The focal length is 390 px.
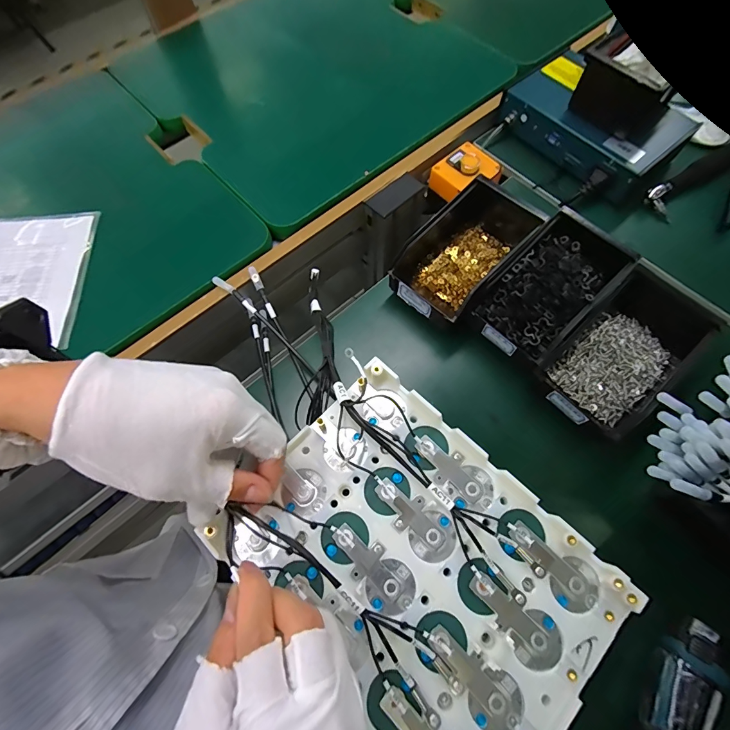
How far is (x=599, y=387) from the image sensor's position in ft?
1.33

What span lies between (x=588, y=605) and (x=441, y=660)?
101 mm

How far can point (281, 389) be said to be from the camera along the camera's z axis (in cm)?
46.7

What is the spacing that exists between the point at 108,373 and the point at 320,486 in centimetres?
15.2

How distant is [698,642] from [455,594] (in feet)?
0.85

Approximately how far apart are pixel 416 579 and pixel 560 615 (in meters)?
0.09

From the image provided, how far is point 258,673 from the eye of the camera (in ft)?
0.58

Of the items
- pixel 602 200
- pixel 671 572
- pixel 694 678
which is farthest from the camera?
pixel 602 200

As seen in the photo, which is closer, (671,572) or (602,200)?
(671,572)

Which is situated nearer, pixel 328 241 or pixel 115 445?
pixel 115 445

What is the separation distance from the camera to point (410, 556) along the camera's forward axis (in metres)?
0.26

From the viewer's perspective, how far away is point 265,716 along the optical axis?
0.545 feet

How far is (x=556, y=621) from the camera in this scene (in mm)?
244

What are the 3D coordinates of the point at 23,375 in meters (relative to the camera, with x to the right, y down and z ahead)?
(-0.172, 0.005, 0.195)

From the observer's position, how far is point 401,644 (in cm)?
23.5

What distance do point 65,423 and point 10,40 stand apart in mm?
2568

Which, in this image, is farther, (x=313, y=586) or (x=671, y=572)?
(x=671, y=572)

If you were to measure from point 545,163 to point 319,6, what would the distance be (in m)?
0.63

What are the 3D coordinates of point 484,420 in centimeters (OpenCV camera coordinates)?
(14.7, 6.8, 47.6)

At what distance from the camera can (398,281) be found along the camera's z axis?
1.532 ft

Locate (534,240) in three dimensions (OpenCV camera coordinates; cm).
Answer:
(19.7, -14.4, 44.8)

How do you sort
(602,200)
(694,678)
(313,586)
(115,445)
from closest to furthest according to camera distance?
(115,445) < (313,586) < (694,678) < (602,200)

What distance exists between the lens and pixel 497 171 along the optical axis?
53.8 cm
